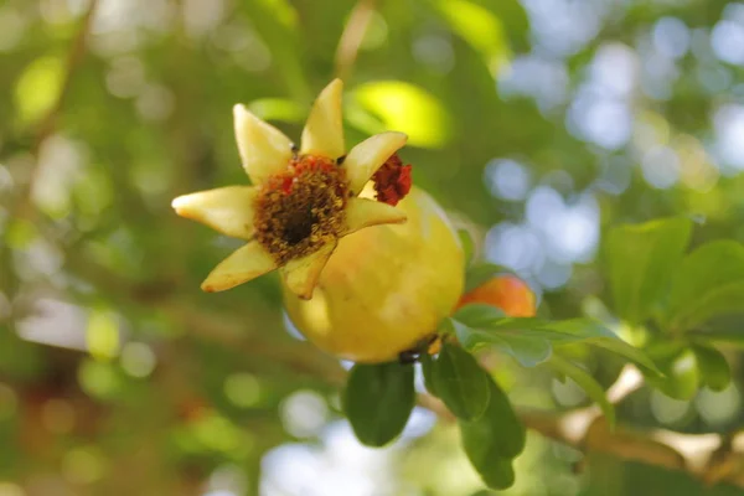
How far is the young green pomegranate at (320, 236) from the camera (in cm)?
44.7
